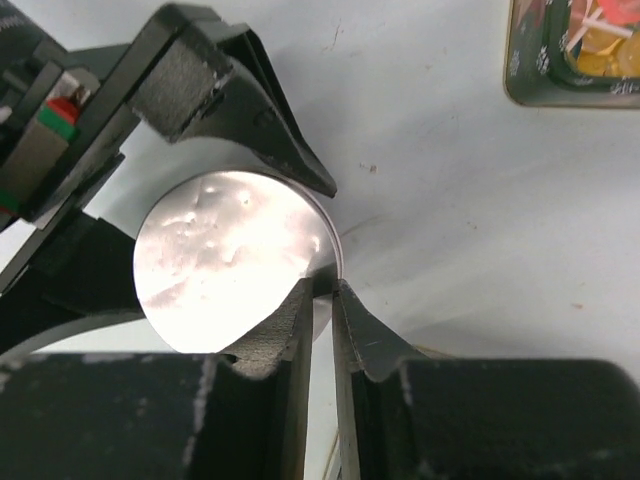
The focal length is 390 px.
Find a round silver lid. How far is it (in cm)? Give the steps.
Location: (225, 245)
Edge pixels: (134, 273), (339, 244)
Size in pixels = √((339 − 134)² + (273 − 244)²) = 207 px
Real size ≈ 8.2 cm
Depth = focal length × real size ÷ size in pixels = 390 × 8.2 ÷ 207 = 15.4 cm
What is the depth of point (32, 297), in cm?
14.2
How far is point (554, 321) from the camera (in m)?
0.21
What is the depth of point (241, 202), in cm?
14.6
